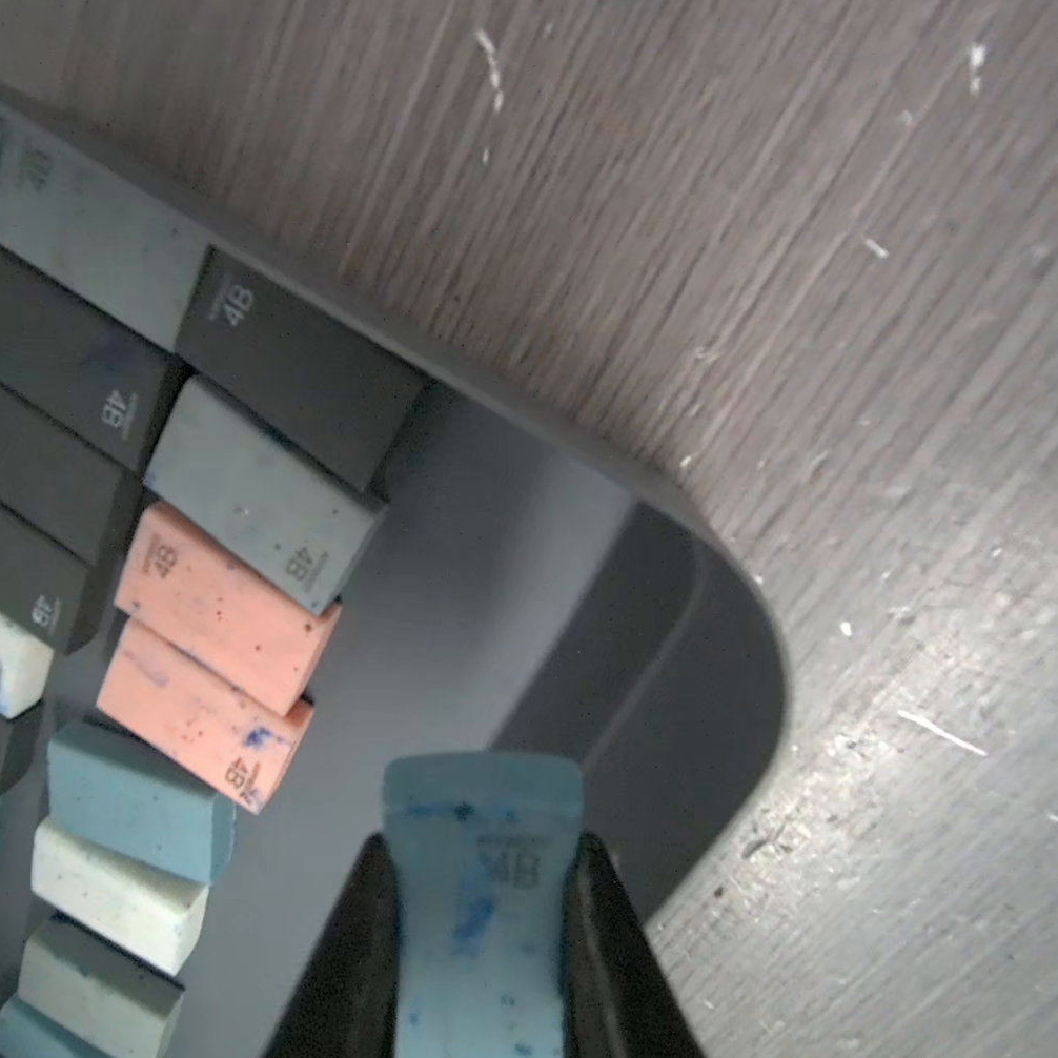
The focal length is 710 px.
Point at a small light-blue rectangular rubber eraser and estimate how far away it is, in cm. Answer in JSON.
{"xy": [130, 804], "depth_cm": 17.2}
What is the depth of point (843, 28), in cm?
10.7
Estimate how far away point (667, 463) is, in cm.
13.1
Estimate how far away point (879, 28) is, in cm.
10.6
